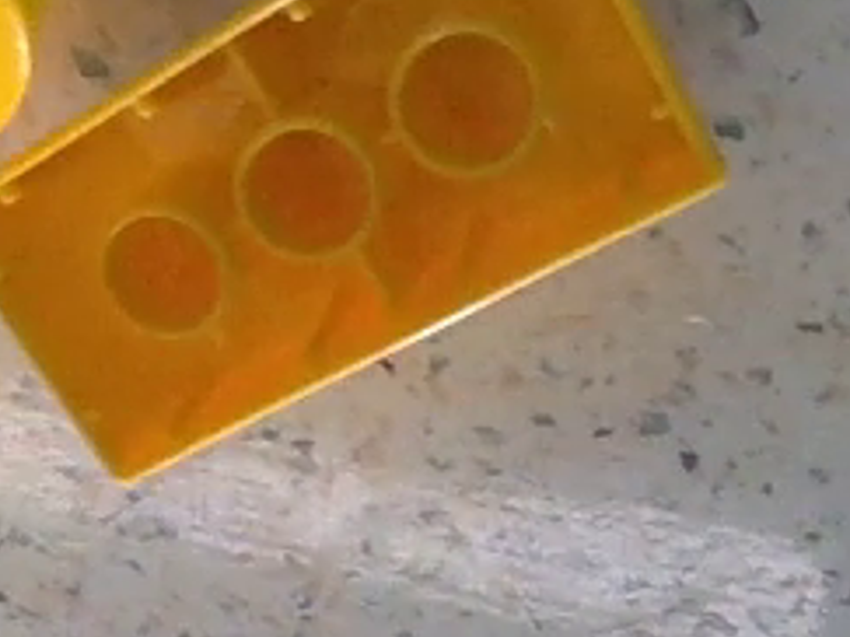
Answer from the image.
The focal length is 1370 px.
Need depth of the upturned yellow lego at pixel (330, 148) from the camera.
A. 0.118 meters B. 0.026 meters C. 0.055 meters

A. 0.118 meters

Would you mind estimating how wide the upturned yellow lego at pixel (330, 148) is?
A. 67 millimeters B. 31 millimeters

B. 31 millimeters

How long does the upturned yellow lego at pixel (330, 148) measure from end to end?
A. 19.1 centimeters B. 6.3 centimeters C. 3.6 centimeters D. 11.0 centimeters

B. 6.3 centimeters

